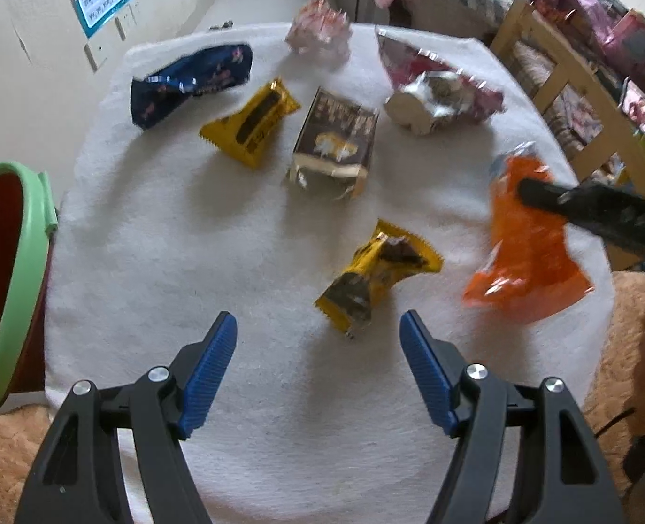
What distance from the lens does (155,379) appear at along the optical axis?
0.230 feet

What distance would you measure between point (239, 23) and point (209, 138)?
133.7 centimetres

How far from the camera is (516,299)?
149 mm

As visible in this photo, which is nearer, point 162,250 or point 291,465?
point 291,465

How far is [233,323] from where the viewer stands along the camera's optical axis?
0.376 ft

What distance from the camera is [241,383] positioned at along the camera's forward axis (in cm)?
15.1

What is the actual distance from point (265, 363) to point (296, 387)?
2.3cm

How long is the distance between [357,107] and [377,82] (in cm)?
7.9

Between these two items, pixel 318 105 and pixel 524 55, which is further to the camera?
pixel 524 55

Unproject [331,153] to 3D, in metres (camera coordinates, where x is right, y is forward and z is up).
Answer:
(0.006, 0.179, 0.071)

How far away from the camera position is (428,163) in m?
0.212

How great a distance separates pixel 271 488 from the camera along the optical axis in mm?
130

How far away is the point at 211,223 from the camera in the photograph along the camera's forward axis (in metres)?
0.179

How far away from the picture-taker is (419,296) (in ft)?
0.580

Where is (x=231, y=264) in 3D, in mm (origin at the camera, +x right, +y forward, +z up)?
(-56, 172, -2)

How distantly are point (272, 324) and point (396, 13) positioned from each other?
0.681 m

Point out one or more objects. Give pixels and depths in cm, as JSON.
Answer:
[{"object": "bench", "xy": [181, 247], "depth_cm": 17.2}]

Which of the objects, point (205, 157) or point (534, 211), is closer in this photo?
point (534, 211)
